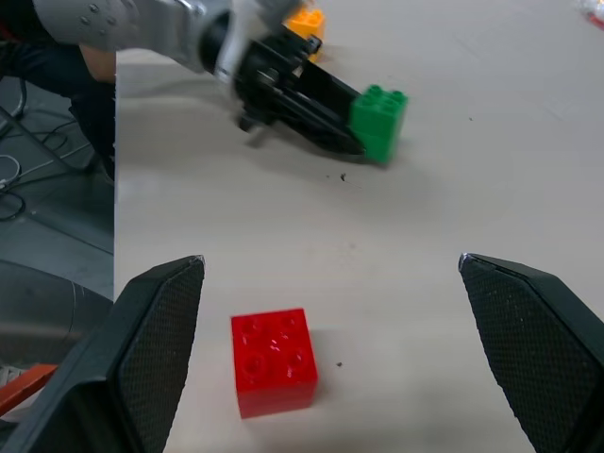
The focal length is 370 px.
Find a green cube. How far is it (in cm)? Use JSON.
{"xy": [378, 120], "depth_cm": 25.6}
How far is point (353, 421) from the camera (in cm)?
15.7
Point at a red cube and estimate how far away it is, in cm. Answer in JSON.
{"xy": [275, 360], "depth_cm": 14.0}
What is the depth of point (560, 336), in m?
0.065
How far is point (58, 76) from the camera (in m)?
0.850
